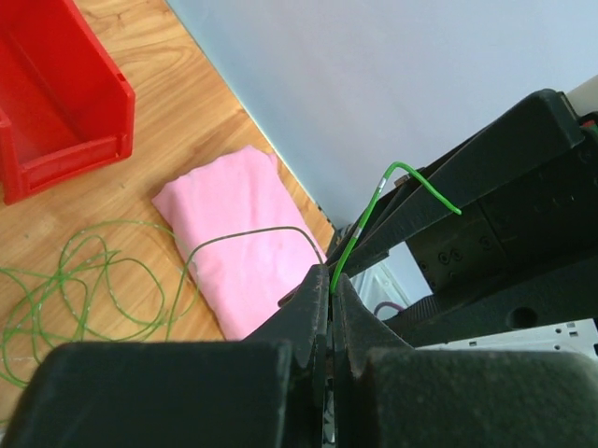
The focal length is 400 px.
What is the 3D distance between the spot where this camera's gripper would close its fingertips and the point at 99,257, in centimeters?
29.9

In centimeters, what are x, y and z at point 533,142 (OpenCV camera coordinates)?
(7.5, -2.6, 12.3)

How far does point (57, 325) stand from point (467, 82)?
0.587 m

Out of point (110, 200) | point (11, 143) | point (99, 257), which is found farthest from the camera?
point (110, 200)

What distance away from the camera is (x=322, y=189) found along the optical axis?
772 millimetres

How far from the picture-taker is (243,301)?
45.7cm

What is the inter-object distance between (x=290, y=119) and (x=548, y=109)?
616 millimetres

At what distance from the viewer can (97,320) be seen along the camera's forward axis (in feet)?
1.175

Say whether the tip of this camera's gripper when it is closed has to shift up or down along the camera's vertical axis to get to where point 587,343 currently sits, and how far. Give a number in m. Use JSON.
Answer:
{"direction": "down", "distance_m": 0.107}

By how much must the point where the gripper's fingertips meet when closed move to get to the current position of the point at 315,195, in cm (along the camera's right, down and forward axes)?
(2.1, -7.5, 63.6)

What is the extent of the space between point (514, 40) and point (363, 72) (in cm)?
21.7

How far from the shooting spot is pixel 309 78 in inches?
25.87

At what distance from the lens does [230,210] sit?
0.480 meters

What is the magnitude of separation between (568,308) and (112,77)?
0.378 metres

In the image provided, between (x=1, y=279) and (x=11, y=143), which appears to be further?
(x=1, y=279)

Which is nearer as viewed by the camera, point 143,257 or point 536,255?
point 536,255

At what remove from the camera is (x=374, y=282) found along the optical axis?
2.553 feet

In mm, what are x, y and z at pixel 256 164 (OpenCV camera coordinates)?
(-55, -79, 544)

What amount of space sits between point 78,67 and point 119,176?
105mm

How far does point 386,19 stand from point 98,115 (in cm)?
40.9

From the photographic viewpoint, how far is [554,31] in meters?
0.512

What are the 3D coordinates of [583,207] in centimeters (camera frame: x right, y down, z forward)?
(9.6, -0.6, 12.8)

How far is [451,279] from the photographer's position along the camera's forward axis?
17.4 cm

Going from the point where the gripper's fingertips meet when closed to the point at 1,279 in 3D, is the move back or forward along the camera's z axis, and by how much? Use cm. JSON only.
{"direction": "forward", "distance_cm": 16.7}

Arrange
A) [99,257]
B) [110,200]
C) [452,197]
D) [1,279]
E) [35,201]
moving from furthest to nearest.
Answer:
[110,200], [99,257], [35,201], [1,279], [452,197]

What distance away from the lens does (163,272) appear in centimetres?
42.4

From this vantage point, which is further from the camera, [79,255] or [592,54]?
[592,54]
